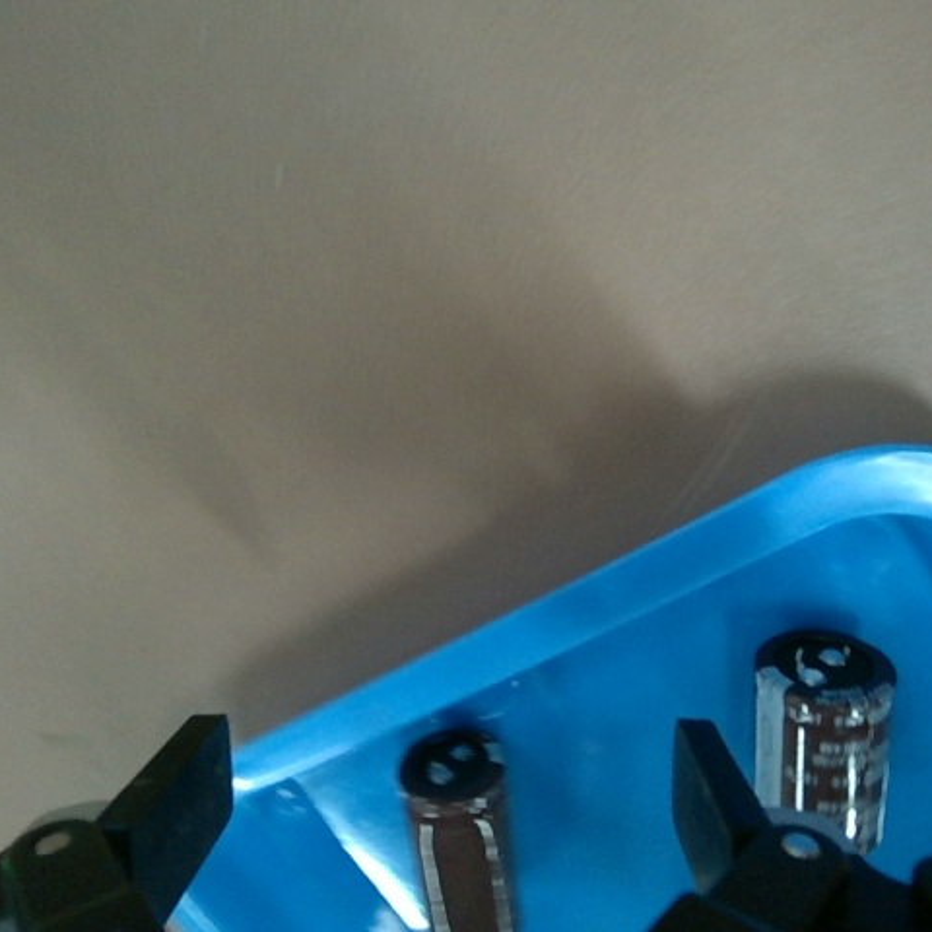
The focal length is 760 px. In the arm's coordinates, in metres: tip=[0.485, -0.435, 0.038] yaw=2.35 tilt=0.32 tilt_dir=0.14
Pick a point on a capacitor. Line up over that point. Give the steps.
Capacitor: pixel (824, 684)
Going straight down, the gripper lands at: (469, 710)
Offset right in the image ~ 0.079 m
Offset up in the image ~ 0.013 m
Image right, in the arm's axes = (cos(yaw), sin(yaw)) = (cos(2.35), sin(2.35)) = (-0.703, 0.711)
Image up, in the arm's axes = (-sin(yaw), cos(yaw)) = (-0.711, -0.703)
Move = offset right * image right + offset up * image up = 0.079 * (-0.703, 0.711) + 0.013 * (-0.711, -0.703) = (-0.065, 0.047) m
New position = tip + move = (0.485, -0.435) + (-0.065, 0.047) = (0.420, -0.388) m
Length of the move = sqrt((-0.065)**2 + 0.047**2) = 0.080 m
Already lined up (within 0.02 m)? 0.080 >= 0.02, so no
